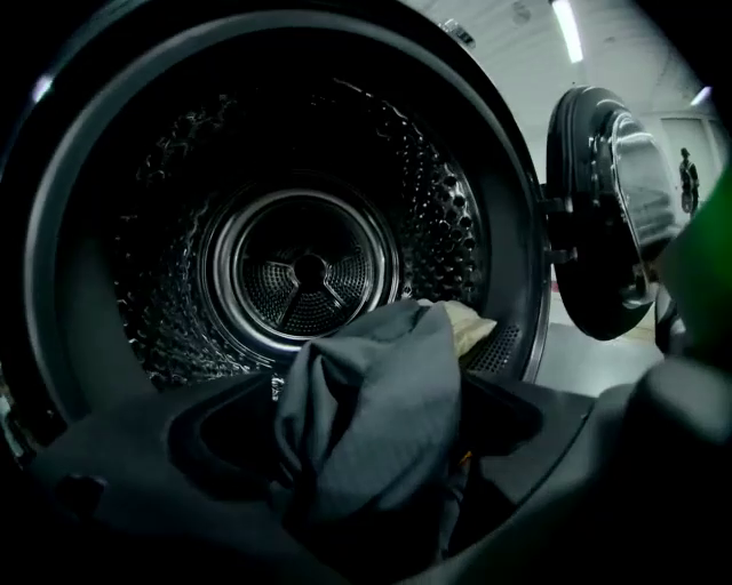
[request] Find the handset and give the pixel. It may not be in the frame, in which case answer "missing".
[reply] missing
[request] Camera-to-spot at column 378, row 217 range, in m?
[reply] approximately 0.528 m
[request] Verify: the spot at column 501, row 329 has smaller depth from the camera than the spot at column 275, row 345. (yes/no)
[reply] yes
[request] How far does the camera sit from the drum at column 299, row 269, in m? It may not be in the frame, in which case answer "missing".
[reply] approximately 0.473 m
